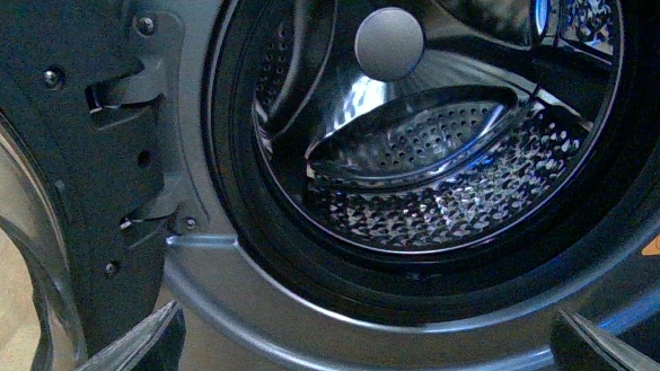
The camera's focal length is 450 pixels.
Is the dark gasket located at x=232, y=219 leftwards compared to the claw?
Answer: yes
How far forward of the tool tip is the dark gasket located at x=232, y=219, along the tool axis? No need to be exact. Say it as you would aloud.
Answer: twenty-six centimetres
